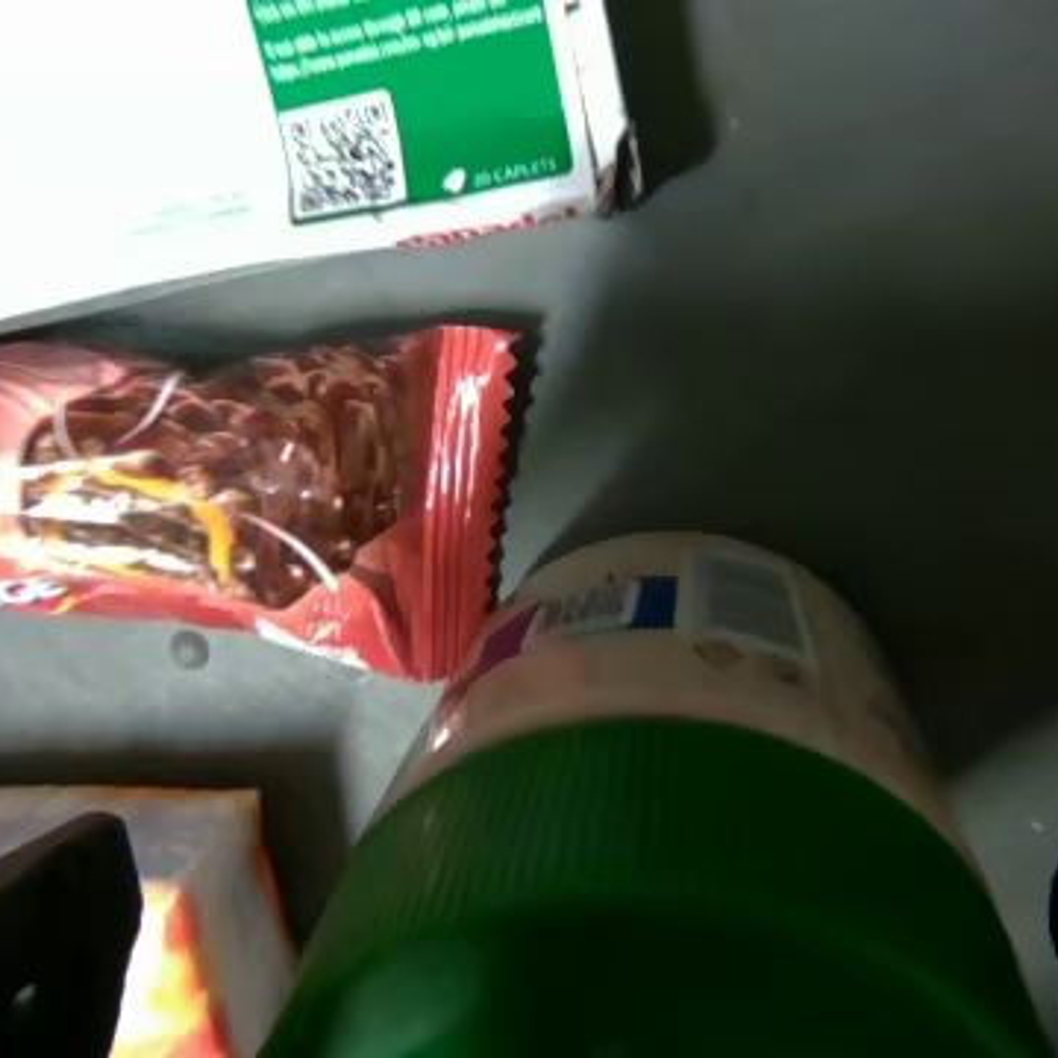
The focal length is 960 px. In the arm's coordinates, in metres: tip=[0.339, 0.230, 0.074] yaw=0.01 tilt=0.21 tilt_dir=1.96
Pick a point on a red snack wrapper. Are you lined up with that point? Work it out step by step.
Red snack wrapper: at (89, 501)
Going straight down, the gripper lands at: (612, 664)
Gap right in the picture: about -0.070 m
Gap up in the picture: about 0.028 m
Picture right, in the arm's axes = (cos(yaw), sin(yaw)) = (cos(0.01), sin(0.01)) = (1.000, 0.010)
Picture up, in the arm's axes = (-sin(yaw), cos(yaw)) = (-0.010, 1.000)
Move = gap right * picture right + gap up * picture up = -0.070 * (1.000, 0.010) + 0.028 * (-0.010, 1.000) = (-0.070, 0.027) m
New position = tip + move = (0.339, 0.230) + (-0.070, 0.027) = (0.269, 0.257) m
Length of the move = sqrt((-0.070)^2 + 0.027^2) = 0.075 m
Lined up (within 0.02 m)? 0.075 >= 0.02, so no
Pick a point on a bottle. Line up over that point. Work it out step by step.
Bottle: at (674, 677)
Going straight down, the gripper lands at: (612, 664)
Gap right in the picture: about 0.008 m
Gap up in the picture: about 0.022 m
Picture right, in the arm's axes = (cos(yaw), sin(yaw)) = (cos(0.01), sin(0.01)) = (1.000, 0.010)
Picture up, in the arm's axes = (-sin(yaw), cos(yaw)) = (-0.010, 1.000)
Move = gap right * picture right + gap up * picture up = 0.008 * (1.000, 0.010) + 0.022 * (-0.010, 1.000) = (0.008, 0.022) m
New position = tip + move = (0.339, 0.230) + (0.008, 0.022) = (0.347, 0.252) m
Length of the move = sqrt(0.008^2 + 0.022^2) = 0.023 m
Already lined up (within 0.02 m)? 0.023 >= 0.02, so no
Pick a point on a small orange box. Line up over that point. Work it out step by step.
Small orange box: at (189, 856)
Going straight down, the gripper lands at: (612, 664)
Gap right in the picture: about -0.061 m
Gap up in the picture: about -0.025 m
Picture right, in the arm's axes = (cos(yaw), sin(yaw)) = (cos(0.01), sin(0.01)) = (1.000, 0.010)
Picture up, in the arm's axes = (-sin(yaw), cos(yaw)) = (-0.010, 1.000)
Move = gap right * picture right + gap up * picture up = -0.061 * (1.000, 0.010) + (-0.025) * (-0.010, 1.000) = (-0.061, -0.026) m
New position = tip + move = (0.339, 0.230) + (-0.061, -0.026) = (0.278, 0.204) m
Length of the move = sqrt((-0.061)^2 + (-0.026)^2) = 0.066 m
Already lined up (within 0.02 m)? 0.066 >= 0.02, so no
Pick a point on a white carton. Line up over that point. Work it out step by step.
White carton: at (89, 148)
Going straight down, the gripper lands at: (612, 664)
Gap right in the picture: about -0.063 m
Gap up in the picture: about 0.072 m
Picture right, in the arm's axes = (cos(yaw), sin(yaw)) = (cos(0.01), sin(0.01)) = (1.000, 0.010)
Picture up, in the arm's axes = (-sin(yaw), cos(yaw)) = (-0.010, 1.000)
Move = gap right * picture right + gap up * picture up = -0.063 * (1.000, 0.010) + 0.072 * (-0.010, 1.000) = (-0.064, 0.071) m
New position = tip + move = (0.339, 0.230) + (-0.064, 0.071) = (0.275, 0.301) m
Length of the move = sqrt((-0.064)^2 + 0.071^2) = 0.096 m
Already lined up (within 0.02 m)? 0.096 >= 0.02, so no
